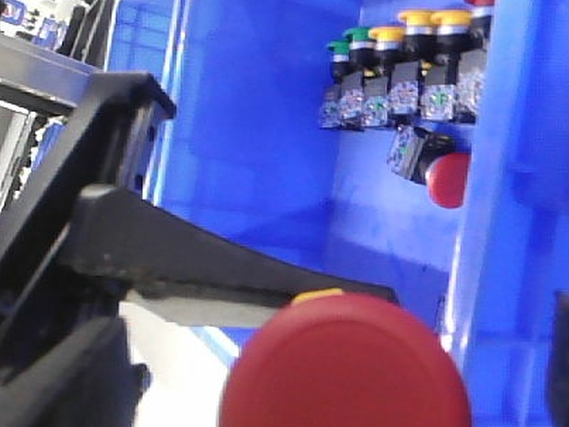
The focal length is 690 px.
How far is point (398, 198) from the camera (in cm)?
53.9
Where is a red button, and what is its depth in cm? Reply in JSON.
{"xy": [348, 419], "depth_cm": 10.3}
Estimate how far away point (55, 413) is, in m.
0.089
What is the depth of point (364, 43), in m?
0.564
